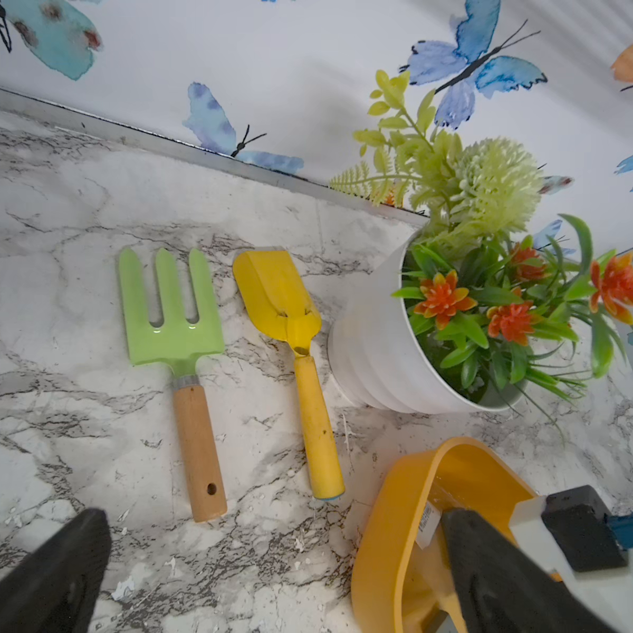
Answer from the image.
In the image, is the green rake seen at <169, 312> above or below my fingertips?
Above
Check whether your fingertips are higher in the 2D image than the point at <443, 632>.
Yes
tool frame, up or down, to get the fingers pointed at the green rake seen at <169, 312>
Down
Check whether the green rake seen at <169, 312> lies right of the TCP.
No
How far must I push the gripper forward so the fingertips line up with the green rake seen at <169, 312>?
18.4 centimeters
